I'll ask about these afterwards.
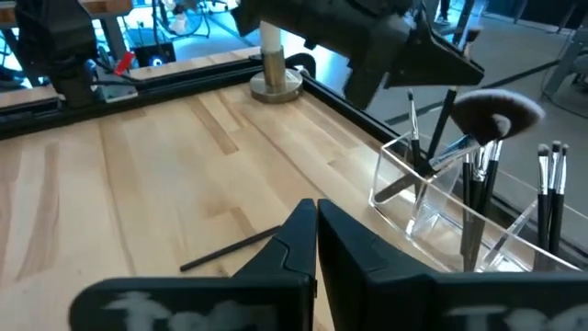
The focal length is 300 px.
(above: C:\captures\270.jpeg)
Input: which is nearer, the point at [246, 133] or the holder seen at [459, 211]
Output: the holder seen at [459, 211]
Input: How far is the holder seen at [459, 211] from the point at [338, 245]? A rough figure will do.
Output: 245 mm
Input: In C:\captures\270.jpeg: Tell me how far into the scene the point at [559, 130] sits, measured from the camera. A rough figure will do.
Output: 2024 mm
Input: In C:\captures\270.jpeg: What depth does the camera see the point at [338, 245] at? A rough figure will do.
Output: 77 mm
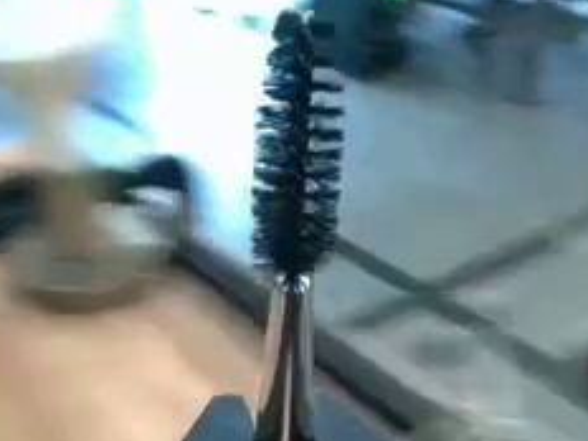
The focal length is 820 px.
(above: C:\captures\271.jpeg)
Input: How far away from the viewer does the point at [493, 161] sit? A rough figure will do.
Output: 2784 mm
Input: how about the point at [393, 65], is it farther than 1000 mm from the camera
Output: yes
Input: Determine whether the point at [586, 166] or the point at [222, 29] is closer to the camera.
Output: the point at [586, 166]
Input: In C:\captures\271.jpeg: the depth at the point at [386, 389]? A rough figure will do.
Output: 419 mm
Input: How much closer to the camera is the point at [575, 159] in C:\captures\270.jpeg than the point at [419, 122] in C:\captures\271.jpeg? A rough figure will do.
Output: 1293 mm
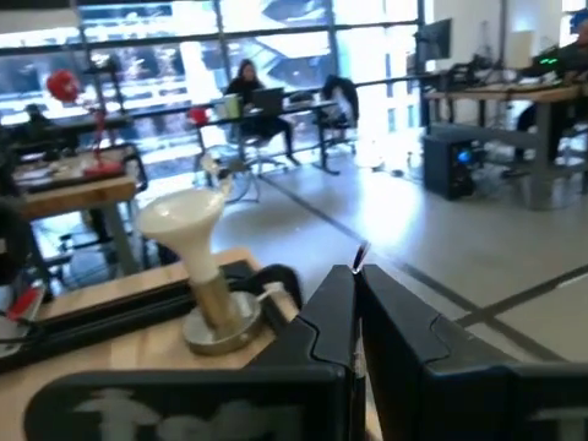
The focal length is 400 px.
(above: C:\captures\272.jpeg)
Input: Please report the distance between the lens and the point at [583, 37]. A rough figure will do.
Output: 3118 mm
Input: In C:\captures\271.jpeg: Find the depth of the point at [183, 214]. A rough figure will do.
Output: 577 mm
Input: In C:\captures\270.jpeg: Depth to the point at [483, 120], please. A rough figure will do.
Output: 272 mm
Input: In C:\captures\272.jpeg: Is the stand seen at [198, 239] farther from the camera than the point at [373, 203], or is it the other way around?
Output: the point at [373, 203]
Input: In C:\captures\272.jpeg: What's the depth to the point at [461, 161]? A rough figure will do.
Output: 3141 mm
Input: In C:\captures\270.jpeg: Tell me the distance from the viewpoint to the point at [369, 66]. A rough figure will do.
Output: 192 mm
